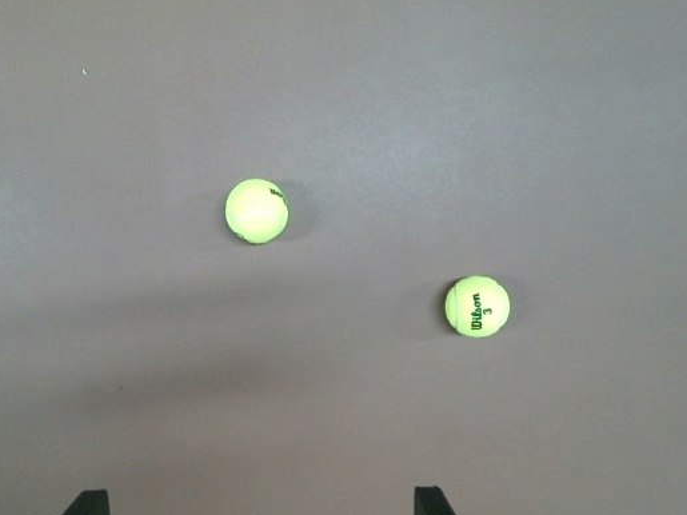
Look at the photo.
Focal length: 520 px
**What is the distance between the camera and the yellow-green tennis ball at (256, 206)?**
roughly 53.1 cm

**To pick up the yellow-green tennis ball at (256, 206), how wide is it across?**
roughly 6.4 cm

